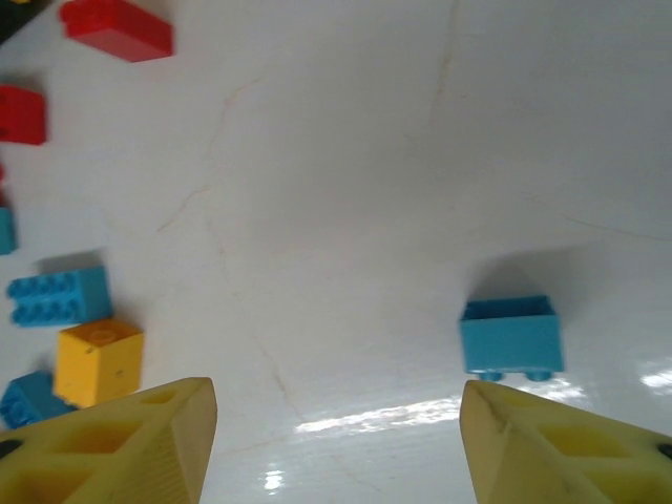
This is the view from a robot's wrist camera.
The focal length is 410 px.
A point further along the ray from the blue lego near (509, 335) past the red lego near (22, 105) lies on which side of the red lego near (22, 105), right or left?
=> Left
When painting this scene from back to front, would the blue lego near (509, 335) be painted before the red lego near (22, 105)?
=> No
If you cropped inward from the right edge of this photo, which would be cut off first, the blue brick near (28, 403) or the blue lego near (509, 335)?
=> The blue lego
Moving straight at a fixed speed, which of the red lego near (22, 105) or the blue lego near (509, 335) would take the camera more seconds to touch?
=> The red lego
